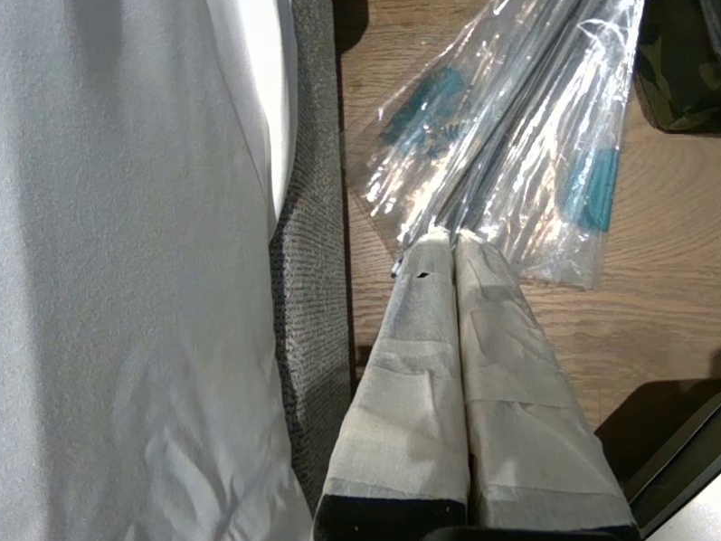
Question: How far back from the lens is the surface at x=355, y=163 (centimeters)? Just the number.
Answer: 63.7

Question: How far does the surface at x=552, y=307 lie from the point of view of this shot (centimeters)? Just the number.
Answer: 63.1

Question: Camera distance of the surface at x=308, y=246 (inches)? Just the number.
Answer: 14.9

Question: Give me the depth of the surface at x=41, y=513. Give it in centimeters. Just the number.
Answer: 12.8

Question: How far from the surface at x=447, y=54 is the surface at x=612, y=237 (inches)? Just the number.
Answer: 10.6

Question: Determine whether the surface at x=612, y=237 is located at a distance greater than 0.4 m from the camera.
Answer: yes

